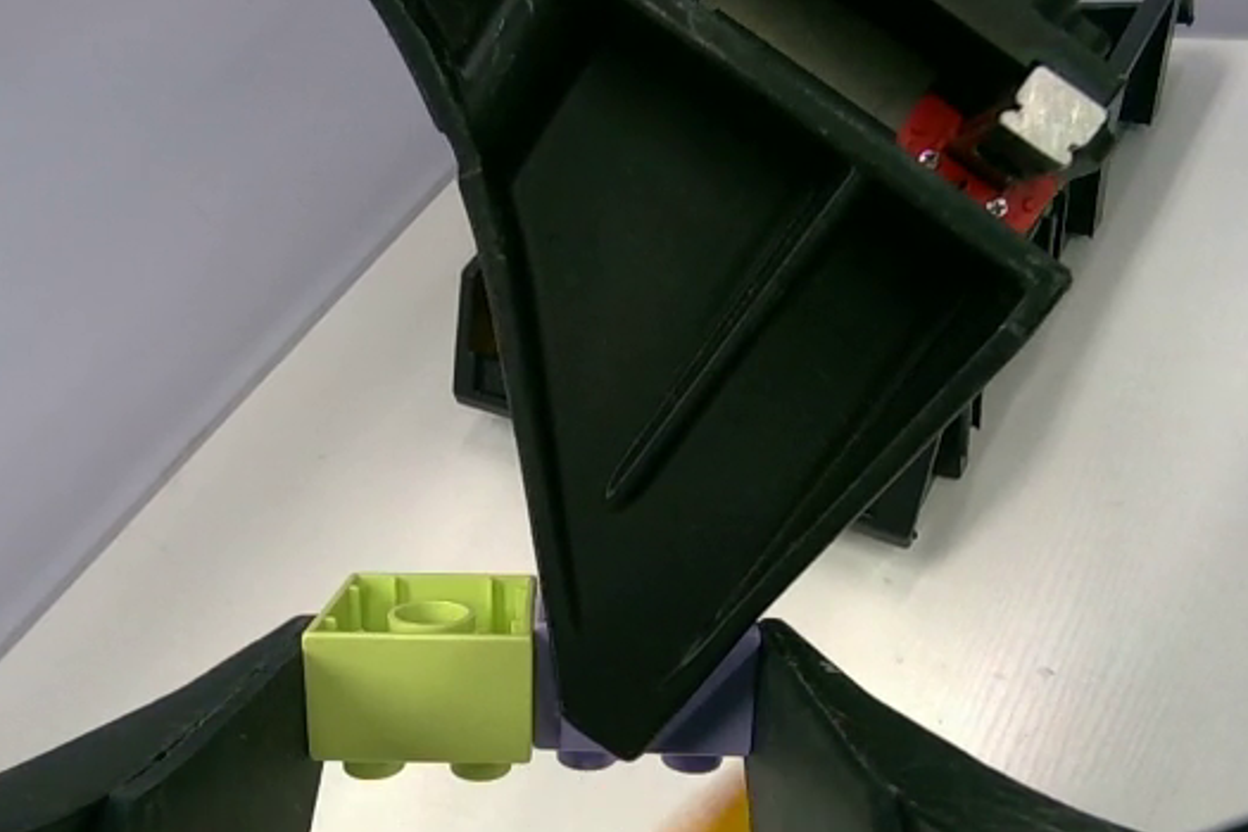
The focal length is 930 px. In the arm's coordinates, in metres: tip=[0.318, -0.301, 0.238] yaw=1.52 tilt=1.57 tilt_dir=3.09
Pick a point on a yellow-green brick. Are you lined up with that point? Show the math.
Yellow-green brick: at (417, 659)
Where the gripper would land if it went straight down: (524, 642)
Error right in the picture ~ -0.008 m
Error up in the picture ~ -0.013 m
Picture right, in the arm's axes = (cos(yaw), sin(yaw)) = (cos(1.52), sin(1.52)) = (0.051, 0.999)
Picture up, in the arm's axes = (-sin(yaw), cos(yaw)) = (-0.999, 0.051)
Move = error right * picture right + error up * picture up = -0.008 * (0.051, 0.999) + (-0.013) * (-0.999, 0.051) = (0.013, -0.009) m
New position = tip + move = (0.318, -0.301) + (0.013, -0.009) = (0.331, -0.310) m
Length of the move = sqrt(0.013**2 + (-0.009)**2) = 0.016 m
Lined up (within 0.02 m)? 0.016 < 0.02, so yes
